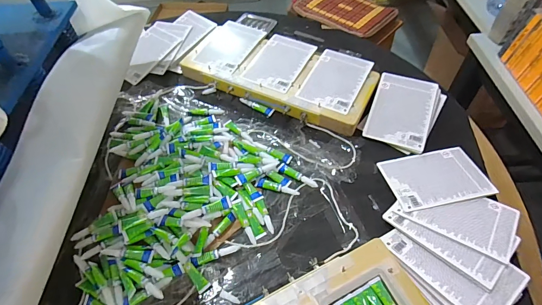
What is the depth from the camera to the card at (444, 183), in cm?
58.1
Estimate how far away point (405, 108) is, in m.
0.661
